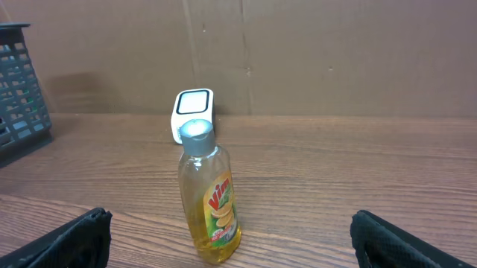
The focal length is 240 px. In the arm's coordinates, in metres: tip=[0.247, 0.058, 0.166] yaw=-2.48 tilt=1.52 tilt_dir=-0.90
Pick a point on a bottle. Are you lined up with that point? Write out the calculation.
Bottle: at (206, 186)
Where the gripper would land if lowered straight down: below the picture
Gap right in the picture ≈ -0.035 m
Gap up in the picture ≈ 0.107 m
Picture right, in the arm's axes = (cos(yaw), sin(yaw)) = (cos(-2.48), sin(-2.48)) = (-0.789, -0.614)
Picture up, in the arm's axes = (-sin(yaw), cos(yaw)) = (0.614, -0.789)
Move = gap right × picture right + gap up × picture up = -0.035 × (-0.789, -0.614) + 0.107 × (0.614, -0.789) = (0.093, -0.063) m
Target = tip + move = (0.247, 0.058) + (0.093, -0.063) = (0.340, -0.005) m
Distance to move = √(0.093² + (-0.063)²) = 0.112 m
Lined up (within 0.02 m)? 0.112 ≥ 0.02, so no
